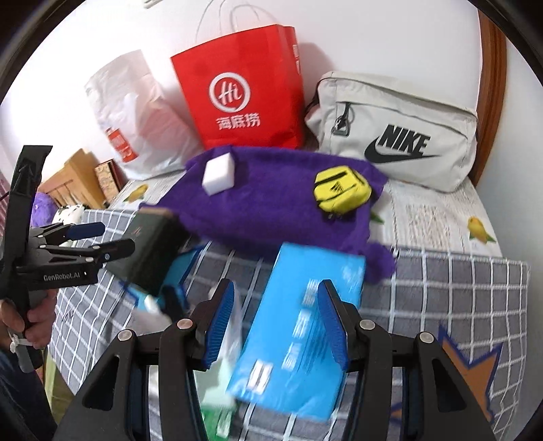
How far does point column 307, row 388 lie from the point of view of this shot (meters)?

0.123 m.

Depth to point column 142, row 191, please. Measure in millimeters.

439 mm.

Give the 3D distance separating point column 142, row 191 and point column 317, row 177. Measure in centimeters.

41.6 cm.

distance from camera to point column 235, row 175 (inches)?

15.4 in.

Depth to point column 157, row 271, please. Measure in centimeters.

25.6 cm.

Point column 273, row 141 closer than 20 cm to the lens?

No.

